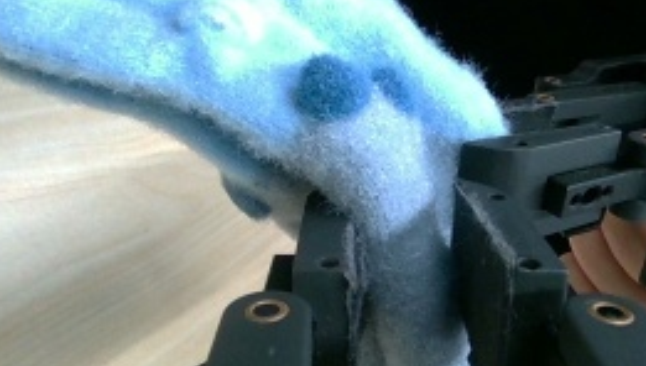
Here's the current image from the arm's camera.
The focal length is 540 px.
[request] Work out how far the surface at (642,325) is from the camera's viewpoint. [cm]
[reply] That's 5.2 cm.
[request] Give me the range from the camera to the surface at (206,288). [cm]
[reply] I'd say 23.3 cm.
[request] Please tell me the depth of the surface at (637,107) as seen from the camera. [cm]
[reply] About 16.0 cm from the camera.
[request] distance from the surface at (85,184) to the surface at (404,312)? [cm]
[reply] My estimate is 17.6 cm.
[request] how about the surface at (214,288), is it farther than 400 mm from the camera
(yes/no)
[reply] No
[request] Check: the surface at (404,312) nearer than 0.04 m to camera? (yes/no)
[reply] No
